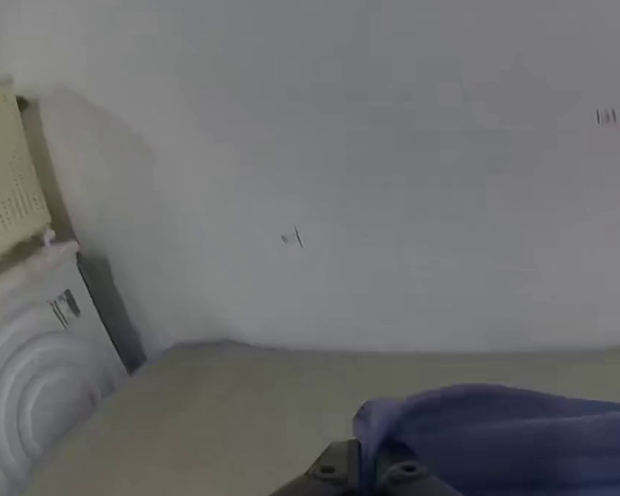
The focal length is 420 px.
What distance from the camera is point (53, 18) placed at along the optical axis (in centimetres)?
94.4

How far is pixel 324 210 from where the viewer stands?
0.86 meters

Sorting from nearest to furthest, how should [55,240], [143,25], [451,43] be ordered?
[451,43]
[143,25]
[55,240]

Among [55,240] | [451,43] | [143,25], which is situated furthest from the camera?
[55,240]

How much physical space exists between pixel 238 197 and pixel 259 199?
0.173ft

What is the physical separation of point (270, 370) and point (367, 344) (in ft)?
0.76

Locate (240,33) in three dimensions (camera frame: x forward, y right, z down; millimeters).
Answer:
(782, -151, -436)

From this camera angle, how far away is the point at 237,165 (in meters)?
0.90

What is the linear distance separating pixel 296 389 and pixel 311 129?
1.727 feet

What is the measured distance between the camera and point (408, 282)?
0.85m

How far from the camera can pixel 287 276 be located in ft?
3.15

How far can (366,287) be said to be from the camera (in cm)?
89.0

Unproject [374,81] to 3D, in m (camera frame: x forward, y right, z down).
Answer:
(0.725, 0.112, -0.308)

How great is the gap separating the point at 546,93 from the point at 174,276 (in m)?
0.98

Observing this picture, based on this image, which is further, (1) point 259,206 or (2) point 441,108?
(1) point 259,206

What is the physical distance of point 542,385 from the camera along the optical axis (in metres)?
0.66

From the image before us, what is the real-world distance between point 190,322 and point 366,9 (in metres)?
0.90

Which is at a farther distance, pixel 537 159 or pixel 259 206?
pixel 259 206

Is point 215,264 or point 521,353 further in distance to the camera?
point 215,264

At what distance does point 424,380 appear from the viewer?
0.77 meters

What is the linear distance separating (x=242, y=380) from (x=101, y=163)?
27.36 inches

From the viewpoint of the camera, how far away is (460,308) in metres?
0.82

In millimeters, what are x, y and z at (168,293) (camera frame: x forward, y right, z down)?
(1143, -403, 123)
